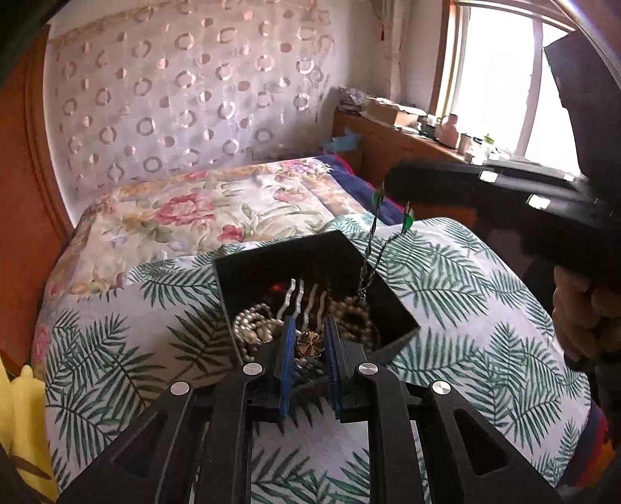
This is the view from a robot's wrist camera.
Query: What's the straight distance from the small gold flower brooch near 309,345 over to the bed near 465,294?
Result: 24.6 centimetres
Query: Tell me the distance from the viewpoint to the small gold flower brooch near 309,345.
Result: 12.3 centimetres
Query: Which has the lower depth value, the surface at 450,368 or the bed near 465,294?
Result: The surface at 450,368
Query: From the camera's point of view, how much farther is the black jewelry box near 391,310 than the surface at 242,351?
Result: 2.5 centimetres
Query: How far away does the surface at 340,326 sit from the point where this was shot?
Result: 19.8 centimetres
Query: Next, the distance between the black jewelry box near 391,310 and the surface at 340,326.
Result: 4.6 centimetres
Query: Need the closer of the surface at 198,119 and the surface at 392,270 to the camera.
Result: The surface at 392,270
